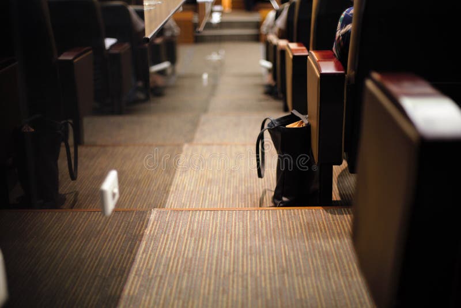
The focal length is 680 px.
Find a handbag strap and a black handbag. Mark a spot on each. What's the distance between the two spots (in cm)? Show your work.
Handbag strap: at (261, 149), depth ≈ 289.5 cm
Black handbag: at (290, 161), depth ≈ 278.2 cm
Difference across the image ≈ 12.6 cm
Depth difference = 289.5 - 278.2 = 11.3 cm
Total distance = sqrt(difference across the image^2 + depth difference^2) = sqrt(12.6^2 + 11.3^2) = 16.9 cm
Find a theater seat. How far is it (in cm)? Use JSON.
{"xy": [326, 116], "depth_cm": 258.0}
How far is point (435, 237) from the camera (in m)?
1.74
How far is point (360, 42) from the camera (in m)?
2.40
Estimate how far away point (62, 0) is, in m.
2.60
